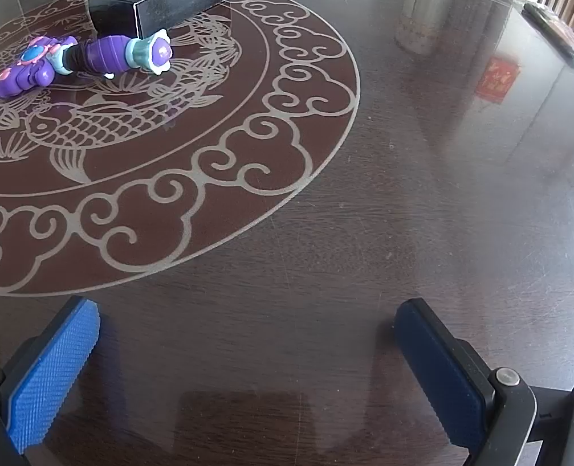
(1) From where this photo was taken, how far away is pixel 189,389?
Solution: That's 96 millimeters.
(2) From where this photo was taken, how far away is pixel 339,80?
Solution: That's 182 millimeters.
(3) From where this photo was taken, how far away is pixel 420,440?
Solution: That's 93 millimeters.
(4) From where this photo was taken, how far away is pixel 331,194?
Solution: That's 139 millimeters.
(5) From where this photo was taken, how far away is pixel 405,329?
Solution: That's 104 millimeters.
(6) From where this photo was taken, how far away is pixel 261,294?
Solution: That's 115 millimeters.
